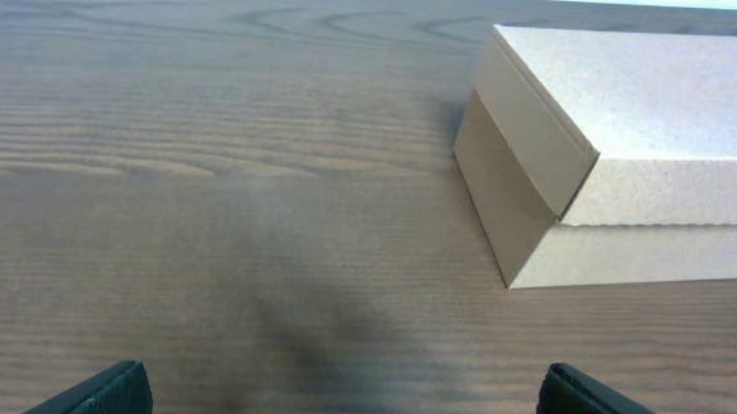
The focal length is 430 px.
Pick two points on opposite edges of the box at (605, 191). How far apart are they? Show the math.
Physical size ≈ 15.7 cm
Edge pixels: (605, 33), (605, 282)
Size in the image = 282 − 33 = 249 px
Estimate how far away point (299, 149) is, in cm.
32.9
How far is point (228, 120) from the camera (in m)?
0.34
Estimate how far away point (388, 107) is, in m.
0.37
